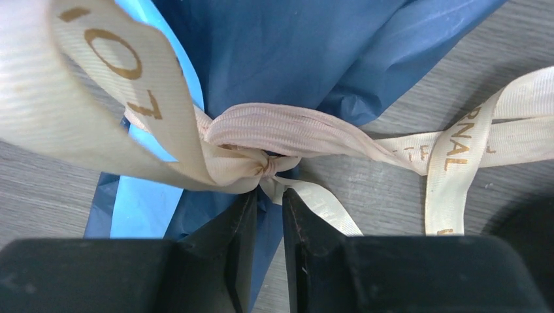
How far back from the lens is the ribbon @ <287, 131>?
I'd estimate 13.7 centimeters.
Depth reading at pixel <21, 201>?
Estimated at 18.5 centimeters.
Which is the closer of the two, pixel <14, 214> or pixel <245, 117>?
Pixel <245, 117> sits closer.
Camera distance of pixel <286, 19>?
14.6 centimeters.
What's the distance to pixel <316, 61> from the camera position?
About 14.7 centimeters from the camera.
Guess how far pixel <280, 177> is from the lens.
16.6 centimeters.
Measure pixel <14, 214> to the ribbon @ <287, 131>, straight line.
About 19.4 centimeters apart.
